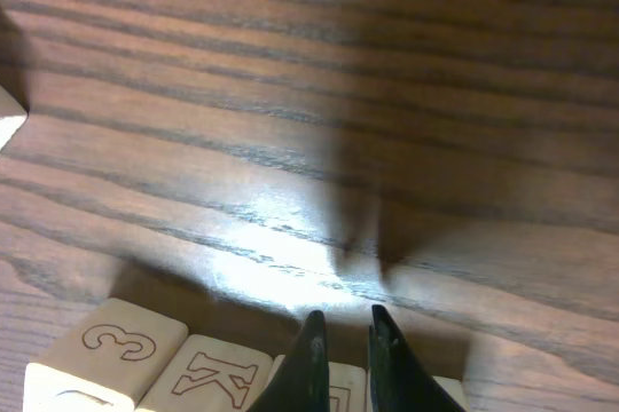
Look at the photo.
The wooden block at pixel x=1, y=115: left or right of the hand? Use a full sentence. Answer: Relative to my fingers, the wooden block at pixel x=1, y=115 is on my left.
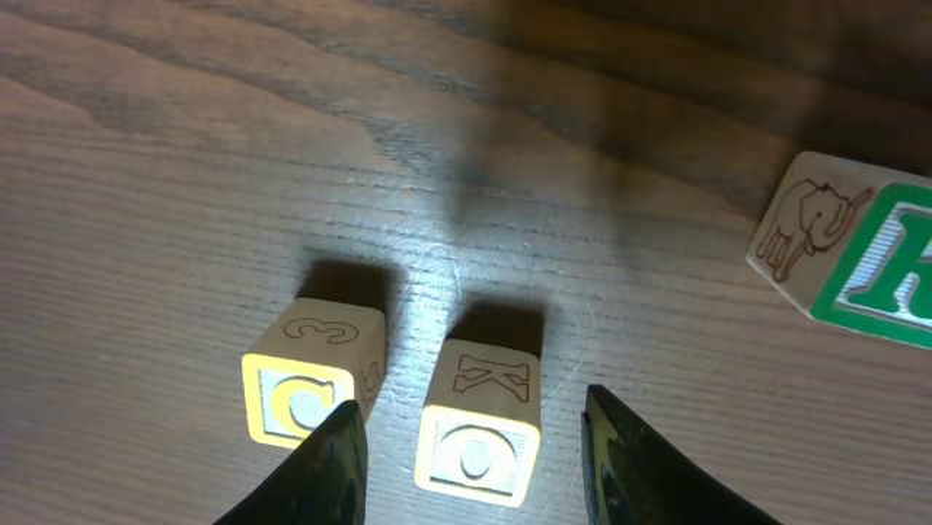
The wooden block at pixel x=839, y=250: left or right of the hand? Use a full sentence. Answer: Relative to my fingers, the wooden block at pixel x=839, y=250 is on my right.
